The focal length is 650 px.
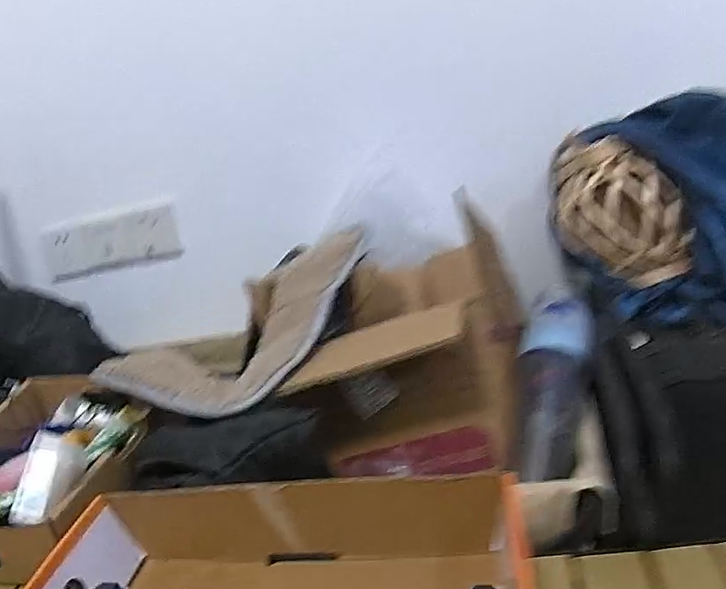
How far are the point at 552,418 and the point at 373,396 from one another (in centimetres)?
17.6

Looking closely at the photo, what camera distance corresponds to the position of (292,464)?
0.509m

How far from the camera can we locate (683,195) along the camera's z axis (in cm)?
73.0

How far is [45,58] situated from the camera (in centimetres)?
94.4

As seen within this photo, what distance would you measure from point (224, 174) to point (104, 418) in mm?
444

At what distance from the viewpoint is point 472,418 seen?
601 millimetres

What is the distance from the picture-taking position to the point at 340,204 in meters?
0.957

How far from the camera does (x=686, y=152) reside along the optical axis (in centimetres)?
72.9

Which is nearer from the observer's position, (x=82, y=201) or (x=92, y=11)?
(x=92, y=11)

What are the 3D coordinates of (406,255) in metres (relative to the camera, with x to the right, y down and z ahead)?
(0.061, -0.056, 0.910)

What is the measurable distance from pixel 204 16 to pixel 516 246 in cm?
58.4

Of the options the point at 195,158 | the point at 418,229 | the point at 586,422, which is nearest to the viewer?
the point at 586,422

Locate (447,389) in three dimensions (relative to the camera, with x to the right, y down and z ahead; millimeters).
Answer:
(81, 89, 610)

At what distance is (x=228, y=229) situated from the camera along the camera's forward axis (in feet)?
3.290

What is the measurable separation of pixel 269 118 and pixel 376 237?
0.819 feet

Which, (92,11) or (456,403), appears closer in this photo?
(456,403)

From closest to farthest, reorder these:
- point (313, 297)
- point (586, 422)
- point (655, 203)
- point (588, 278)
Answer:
1. point (586, 422)
2. point (313, 297)
3. point (655, 203)
4. point (588, 278)

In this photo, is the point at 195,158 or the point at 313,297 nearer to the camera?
the point at 313,297

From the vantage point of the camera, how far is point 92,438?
2.075 ft

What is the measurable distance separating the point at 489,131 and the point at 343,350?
0.480 metres

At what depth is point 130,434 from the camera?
631mm

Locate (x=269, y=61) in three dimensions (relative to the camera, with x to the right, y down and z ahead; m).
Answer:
(-0.130, -0.356, 0.926)

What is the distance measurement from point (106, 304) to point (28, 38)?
49.7 centimetres
